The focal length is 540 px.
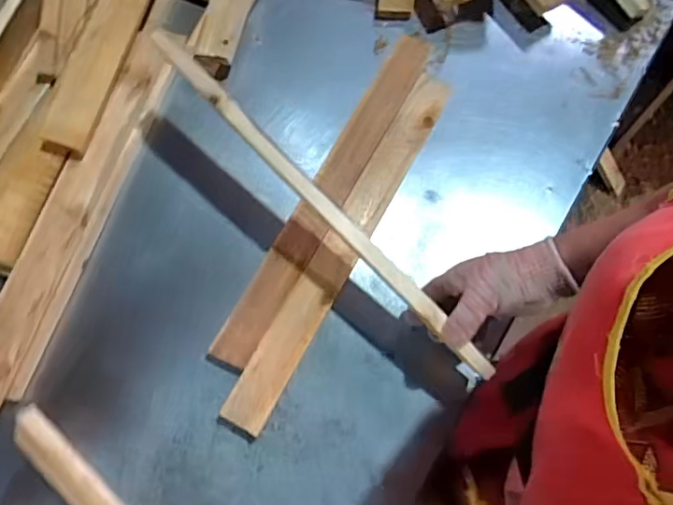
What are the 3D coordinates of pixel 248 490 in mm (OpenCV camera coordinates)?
(-96, 258, 585)

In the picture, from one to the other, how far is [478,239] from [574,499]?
0.447 metres

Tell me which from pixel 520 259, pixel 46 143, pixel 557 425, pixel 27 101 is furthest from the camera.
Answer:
pixel 27 101

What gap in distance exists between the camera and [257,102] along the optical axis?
0.755 meters

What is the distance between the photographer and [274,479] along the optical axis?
0.586 meters

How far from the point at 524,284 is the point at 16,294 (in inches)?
21.62

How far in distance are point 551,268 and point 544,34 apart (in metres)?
0.443

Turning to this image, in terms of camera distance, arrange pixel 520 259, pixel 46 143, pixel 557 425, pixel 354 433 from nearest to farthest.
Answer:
pixel 557 425 → pixel 520 259 → pixel 354 433 → pixel 46 143

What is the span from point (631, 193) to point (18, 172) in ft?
5.108

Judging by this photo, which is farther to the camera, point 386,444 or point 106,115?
point 106,115

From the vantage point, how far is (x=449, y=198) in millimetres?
703

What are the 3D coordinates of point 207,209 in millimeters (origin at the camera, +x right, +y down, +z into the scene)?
(-169, -56, 704)

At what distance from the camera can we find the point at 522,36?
0.792m

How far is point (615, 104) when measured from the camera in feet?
2.519

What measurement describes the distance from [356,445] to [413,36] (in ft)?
1.874

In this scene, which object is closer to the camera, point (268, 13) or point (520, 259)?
point (520, 259)

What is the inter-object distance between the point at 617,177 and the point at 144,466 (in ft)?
4.965

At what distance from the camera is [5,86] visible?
28.15 inches

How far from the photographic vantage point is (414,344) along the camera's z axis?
25.55 inches

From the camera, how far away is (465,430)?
0.674 meters

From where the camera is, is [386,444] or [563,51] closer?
[386,444]

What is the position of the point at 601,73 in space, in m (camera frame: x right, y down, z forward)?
(0.384, -0.259, 0.781)

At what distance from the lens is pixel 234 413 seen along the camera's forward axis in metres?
0.594
